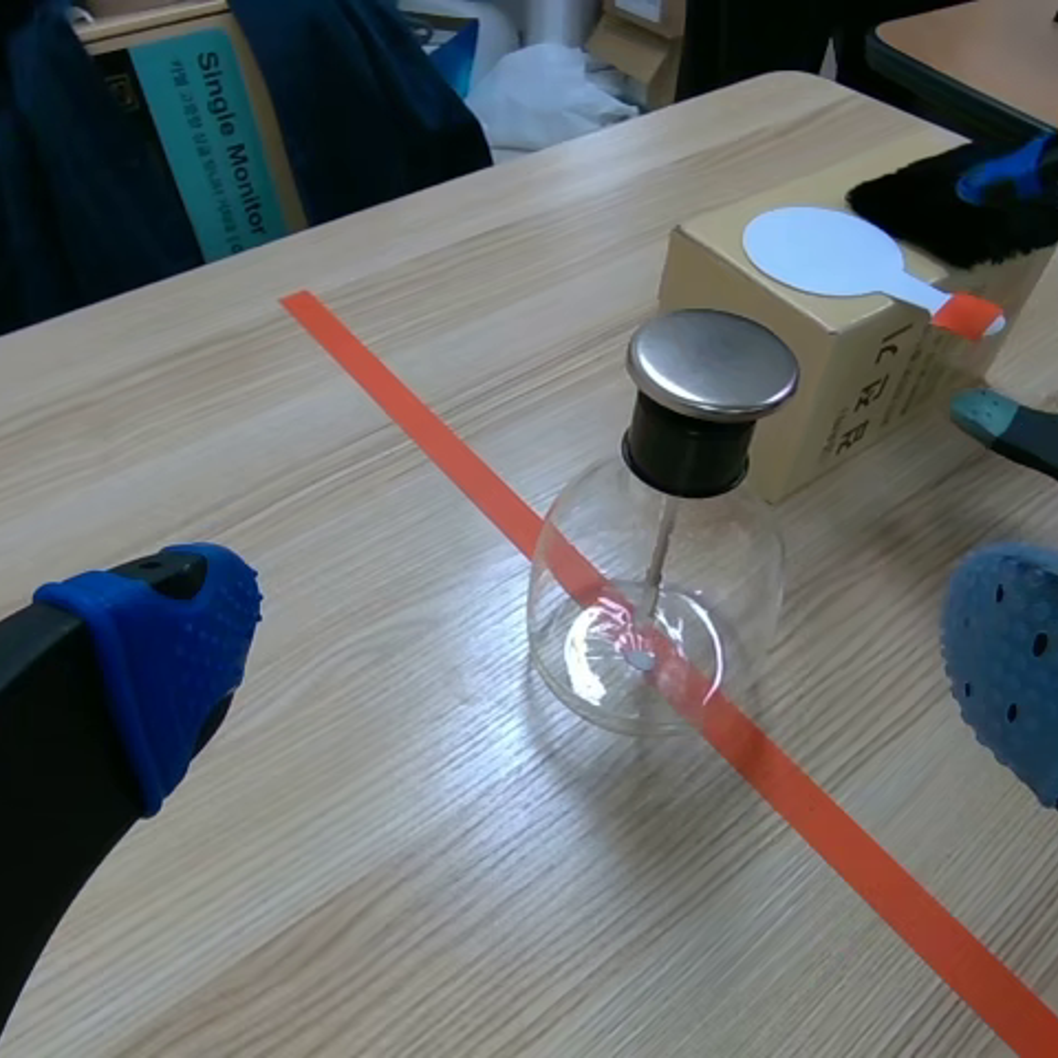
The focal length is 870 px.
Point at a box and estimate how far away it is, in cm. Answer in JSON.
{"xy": [177, 65], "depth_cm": 53.7}
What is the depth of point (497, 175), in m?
0.619
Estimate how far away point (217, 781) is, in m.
0.324
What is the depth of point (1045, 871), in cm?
30.9
